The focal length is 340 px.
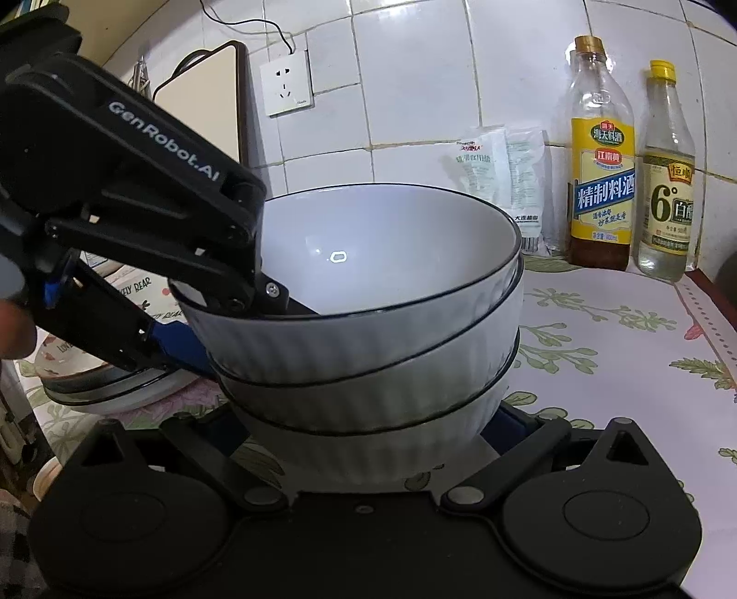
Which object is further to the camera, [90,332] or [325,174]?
[325,174]

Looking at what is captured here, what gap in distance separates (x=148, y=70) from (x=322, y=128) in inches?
20.19

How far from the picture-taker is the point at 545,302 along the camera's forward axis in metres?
0.254

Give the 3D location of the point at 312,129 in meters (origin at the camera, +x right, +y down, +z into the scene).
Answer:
(-0.074, -0.275, 0.444)

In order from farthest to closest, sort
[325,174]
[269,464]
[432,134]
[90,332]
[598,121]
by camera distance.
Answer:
[325,174] > [432,134] > [598,121] > [269,464] > [90,332]

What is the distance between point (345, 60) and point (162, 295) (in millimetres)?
377

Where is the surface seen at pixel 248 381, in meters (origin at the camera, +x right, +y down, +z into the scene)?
(-0.028, 0.015, 0.078)

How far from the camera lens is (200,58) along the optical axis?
1.414 ft

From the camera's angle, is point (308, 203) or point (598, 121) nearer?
point (308, 203)

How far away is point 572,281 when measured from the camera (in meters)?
0.284

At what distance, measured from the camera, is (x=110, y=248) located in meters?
0.074

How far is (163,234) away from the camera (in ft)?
0.254

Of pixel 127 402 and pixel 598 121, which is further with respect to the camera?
pixel 598 121

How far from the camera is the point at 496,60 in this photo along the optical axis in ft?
0.974

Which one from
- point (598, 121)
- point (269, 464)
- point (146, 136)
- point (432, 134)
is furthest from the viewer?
point (432, 134)

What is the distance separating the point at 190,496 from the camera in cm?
5.2

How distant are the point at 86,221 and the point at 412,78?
1.371ft

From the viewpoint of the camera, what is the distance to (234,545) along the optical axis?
0.143 ft

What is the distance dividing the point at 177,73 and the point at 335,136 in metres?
0.387

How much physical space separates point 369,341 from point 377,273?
0.089 m

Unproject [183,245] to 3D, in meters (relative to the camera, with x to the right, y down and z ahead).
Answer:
(-0.048, -0.020, 0.081)

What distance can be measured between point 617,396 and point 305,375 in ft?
0.577

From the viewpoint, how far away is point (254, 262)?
0.092 meters
